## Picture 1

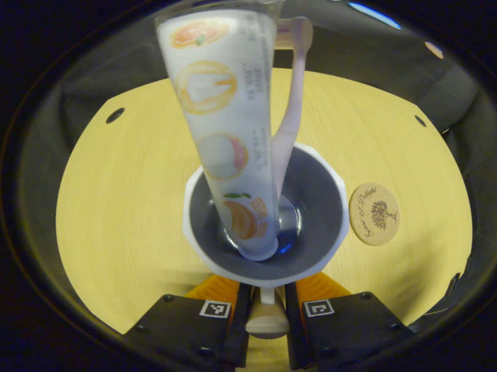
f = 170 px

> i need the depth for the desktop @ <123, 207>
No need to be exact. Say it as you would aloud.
seventeen centimetres
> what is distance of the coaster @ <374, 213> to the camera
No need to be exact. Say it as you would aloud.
seventeen centimetres
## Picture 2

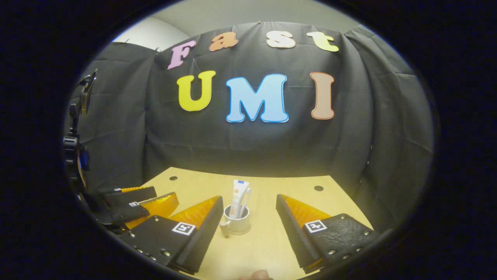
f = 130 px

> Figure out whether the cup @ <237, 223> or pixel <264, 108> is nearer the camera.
the cup @ <237, 223>
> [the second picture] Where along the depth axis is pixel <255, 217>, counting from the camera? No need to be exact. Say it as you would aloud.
thirty-eight centimetres
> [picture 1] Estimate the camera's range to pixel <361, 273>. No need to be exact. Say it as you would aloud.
fourteen centimetres
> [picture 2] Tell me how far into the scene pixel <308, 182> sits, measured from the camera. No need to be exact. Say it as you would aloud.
sixty-one centimetres
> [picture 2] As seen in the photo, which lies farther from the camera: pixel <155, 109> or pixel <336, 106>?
pixel <155, 109>
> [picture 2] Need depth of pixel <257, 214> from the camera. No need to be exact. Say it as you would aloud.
forty centimetres
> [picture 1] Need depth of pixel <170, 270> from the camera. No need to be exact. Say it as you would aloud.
fifteen centimetres
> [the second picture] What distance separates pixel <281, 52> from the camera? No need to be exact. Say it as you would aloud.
fifty-seven centimetres
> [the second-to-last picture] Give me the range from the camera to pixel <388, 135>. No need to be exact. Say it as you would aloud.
twenty-three centimetres
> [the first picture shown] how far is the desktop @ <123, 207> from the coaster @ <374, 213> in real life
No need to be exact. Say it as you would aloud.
thirty-three centimetres
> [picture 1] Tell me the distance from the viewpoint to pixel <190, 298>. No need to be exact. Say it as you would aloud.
seven centimetres
